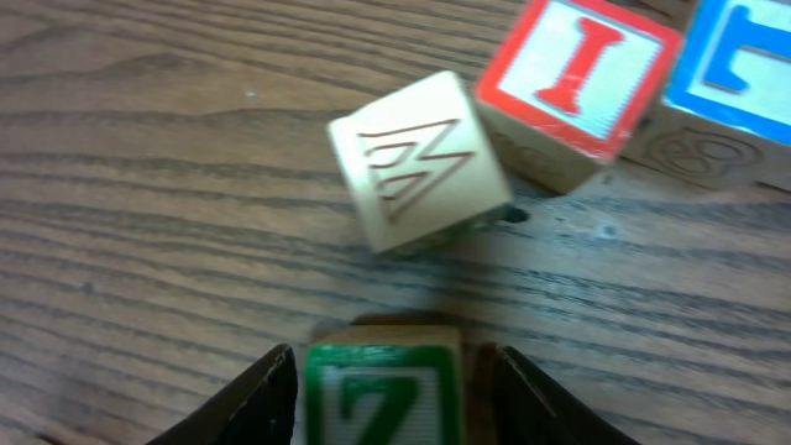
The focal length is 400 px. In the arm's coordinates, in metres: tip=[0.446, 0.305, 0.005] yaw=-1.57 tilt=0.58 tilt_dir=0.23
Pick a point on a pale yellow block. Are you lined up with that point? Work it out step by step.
Pale yellow block: at (413, 148)
Going straight down, the gripper lands at: (391, 368)
Gap right in the image ≈ 0.007 m
Gap up in the image ≈ 0.047 m
Image right, in the arm's axes = (cos(yaw), sin(yaw)) = (cos(-1.57), sin(-1.57)) = (0.001, -1.000)
Image up, in the arm's axes = (-sin(yaw), cos(yaw)) = (1.000, 0.001)
Move = gap right · image right + gap up · image up = 0.007 · (0.001, -1.000) + 0.047 · (1.000, 0.001) = (0.047, -0.007) m
Goal = tip + move = (0.446, 0.305) + (0.047, -0.007) = (0.493, 0.298) m
Distance to move = √(0.047² + (-0.007)²) = 0.048 m
Lined up (within 0.02 m)? 0.048 ≥ 0.02, so no
